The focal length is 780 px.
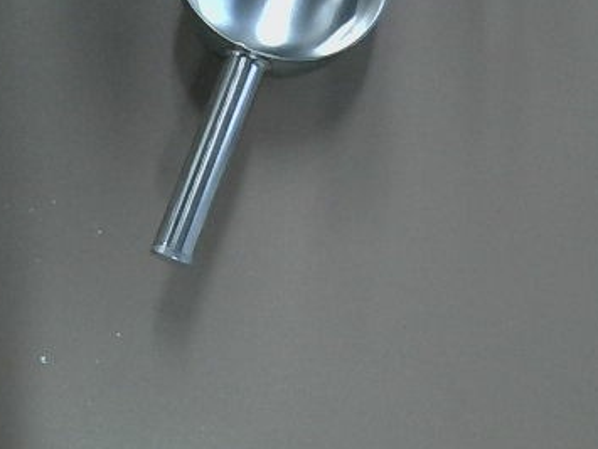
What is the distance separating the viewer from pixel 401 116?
1.300 ft

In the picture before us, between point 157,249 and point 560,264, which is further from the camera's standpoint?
point 560,264

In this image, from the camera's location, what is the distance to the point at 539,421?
40.1 centimetres

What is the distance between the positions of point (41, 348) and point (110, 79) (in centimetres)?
13.3

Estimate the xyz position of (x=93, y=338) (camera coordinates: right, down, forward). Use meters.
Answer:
(-0.098, 0.055, 0.362)

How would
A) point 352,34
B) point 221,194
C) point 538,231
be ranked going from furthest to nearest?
point 538,231
point 221,194
point 352,34

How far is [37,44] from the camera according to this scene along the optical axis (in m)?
0.366

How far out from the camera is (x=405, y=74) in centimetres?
39.8

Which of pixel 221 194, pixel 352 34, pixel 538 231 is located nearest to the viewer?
pixel 352 34

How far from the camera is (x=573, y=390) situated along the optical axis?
0.406 m

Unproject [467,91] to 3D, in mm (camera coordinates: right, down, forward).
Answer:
(83, -66, 404)

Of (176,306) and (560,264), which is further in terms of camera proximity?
(560,264)

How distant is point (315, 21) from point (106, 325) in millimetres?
172

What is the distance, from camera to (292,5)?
1.196 feet

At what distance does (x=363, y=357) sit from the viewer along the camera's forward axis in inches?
15.20

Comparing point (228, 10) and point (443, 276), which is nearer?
point (228, 10)

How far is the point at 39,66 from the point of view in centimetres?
36.5

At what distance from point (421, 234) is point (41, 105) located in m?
0.195

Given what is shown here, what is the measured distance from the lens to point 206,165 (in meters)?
0.324

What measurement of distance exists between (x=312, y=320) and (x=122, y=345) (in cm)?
9.3

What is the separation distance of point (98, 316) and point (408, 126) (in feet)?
0.585

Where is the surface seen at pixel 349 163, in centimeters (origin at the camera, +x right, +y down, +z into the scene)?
(2.4, -3.0, 39.0)

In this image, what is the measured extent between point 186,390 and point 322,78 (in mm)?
167
